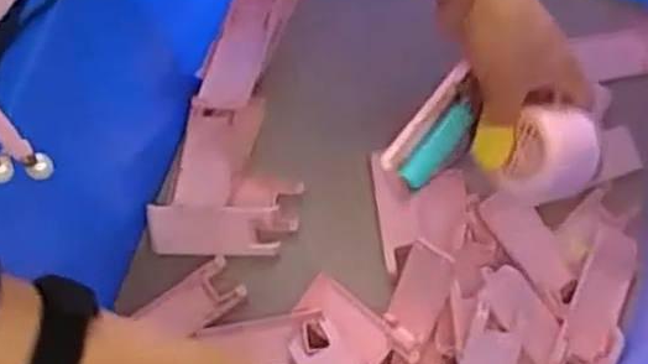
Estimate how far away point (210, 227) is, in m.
0.657
